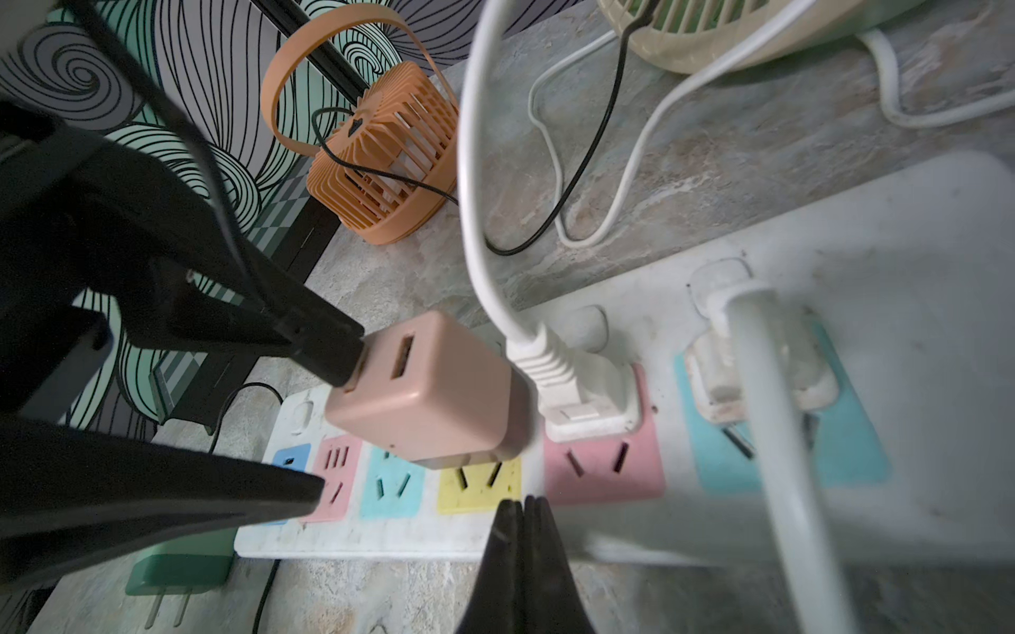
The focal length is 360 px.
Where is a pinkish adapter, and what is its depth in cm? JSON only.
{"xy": [435, 401], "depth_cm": 9.4}
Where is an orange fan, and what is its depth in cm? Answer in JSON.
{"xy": [396, 137], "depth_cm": 26.4}
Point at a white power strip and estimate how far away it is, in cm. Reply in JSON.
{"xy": [896, 256], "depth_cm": 8.5}
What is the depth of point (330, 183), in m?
0.270
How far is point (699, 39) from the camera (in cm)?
14.4
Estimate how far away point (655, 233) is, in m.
0.163
